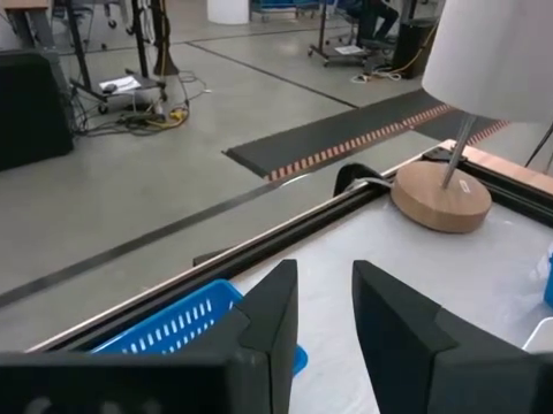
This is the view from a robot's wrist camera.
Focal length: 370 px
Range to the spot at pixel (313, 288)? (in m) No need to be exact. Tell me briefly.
Roughly 0.4 metres.
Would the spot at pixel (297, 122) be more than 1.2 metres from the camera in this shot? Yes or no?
Yes
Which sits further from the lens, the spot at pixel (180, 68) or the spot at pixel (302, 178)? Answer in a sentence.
The farther one is the spot at pixel (180, 68).
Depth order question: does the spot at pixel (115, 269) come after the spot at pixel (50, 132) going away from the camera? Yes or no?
No
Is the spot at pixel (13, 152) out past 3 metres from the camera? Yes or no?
No
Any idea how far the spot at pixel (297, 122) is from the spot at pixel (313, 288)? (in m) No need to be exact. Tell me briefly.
Straight line: 2.6 metres.
